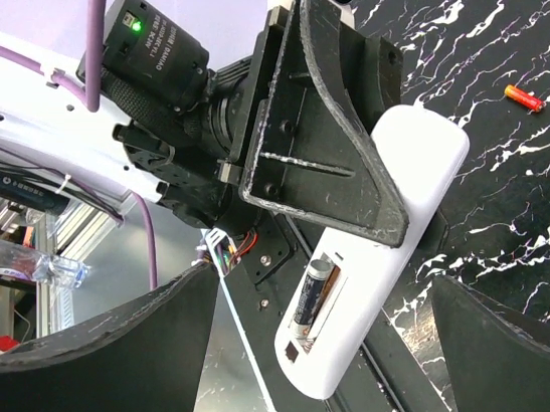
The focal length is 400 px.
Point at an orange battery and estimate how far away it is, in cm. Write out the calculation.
Position in the image: (513, 92)
Edges: (506, 88), (541, 108)
Apparent span = sqrt((541 - 506)**2 + (108 - 88)**2) = 40 px
Real span ~ 4.2 cm
Distance = focal length * real span / apparent span = 400 * 4.2 / 40 = 42.0 cm
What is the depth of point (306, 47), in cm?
17.0
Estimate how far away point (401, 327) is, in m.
0.392
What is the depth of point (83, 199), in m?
0.741
